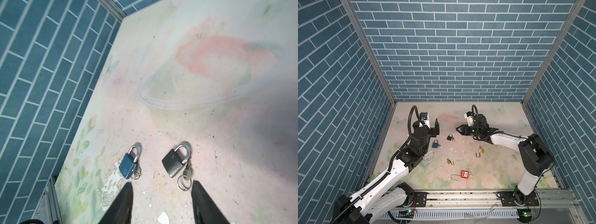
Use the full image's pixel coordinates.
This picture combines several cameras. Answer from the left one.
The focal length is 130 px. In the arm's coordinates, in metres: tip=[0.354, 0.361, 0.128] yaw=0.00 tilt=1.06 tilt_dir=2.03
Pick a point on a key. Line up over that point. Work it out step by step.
Key: pixel (187, 173)
Spot straight below the gripper: (212, 183)
Error right in the picture ≈ -0.034 m
Error up in the picture ≈ 0.012 m
Picture right, in the arm's axes = (cos(yaw), sin(yaw)) = (cos(0.00), sin(0.00)) = (1.000, 0.000)
Picture up, in the arm's axes = (-sin(yaw), cos(yaw)) = (0.000, 1.000)
Move = error right × picture right + error up × picture up = -0.034 × (1.000, 0.000) + 0.012 × (0.000, 1.000) = (-0.034, 0.012) m
New position = tip + move = (0.354, 0.361) + (-0.034, 0.012) = (0.320, 0.373) m
Length of the move = √((-0.034)² + 0.012²) = 0.036 m
Lined up to begin with (within 0.02 m)? 0.036 ≥ 0.02, so no
